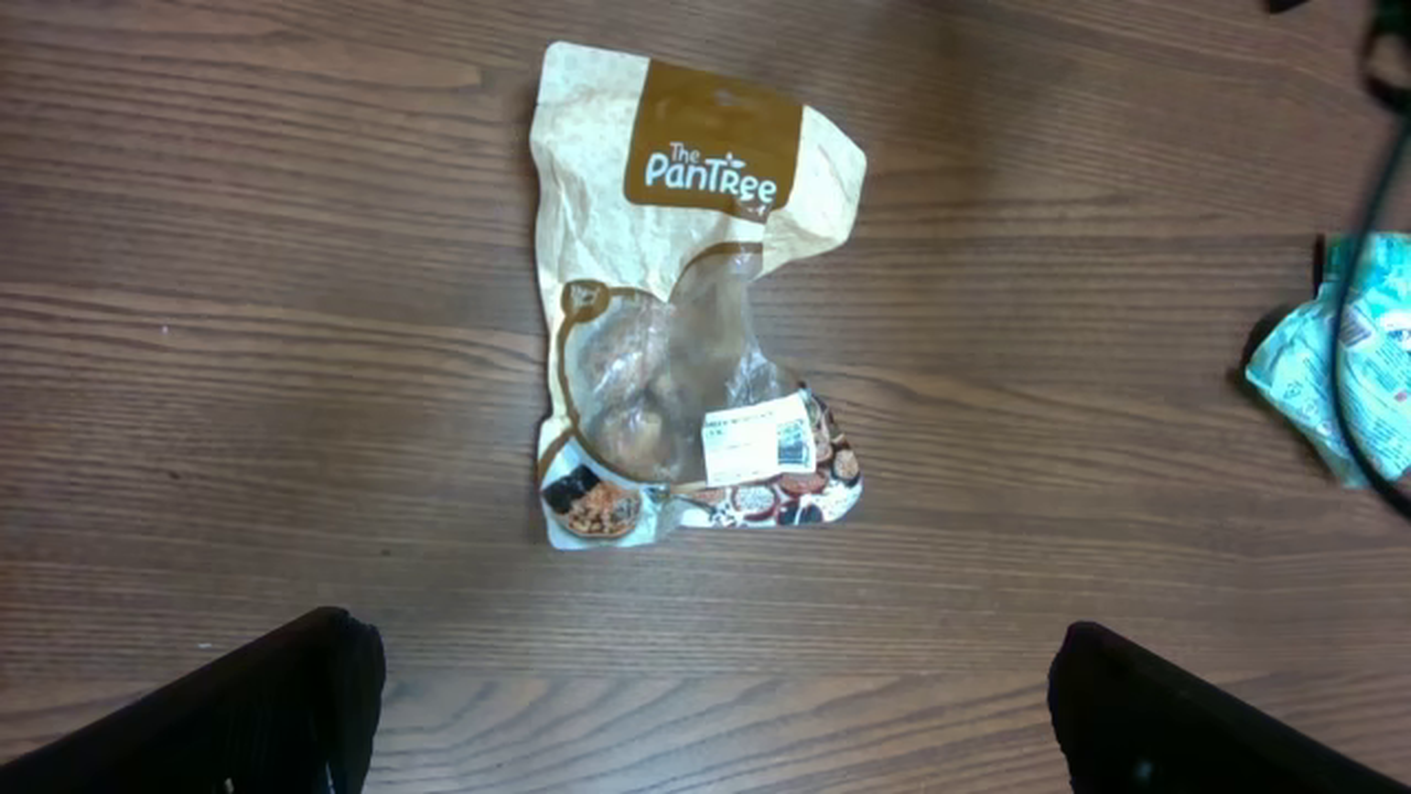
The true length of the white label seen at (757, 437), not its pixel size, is 4.6 centimetres.
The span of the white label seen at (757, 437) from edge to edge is 3.1 centimetres.
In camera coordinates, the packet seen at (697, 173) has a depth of 28.9 centimetres.
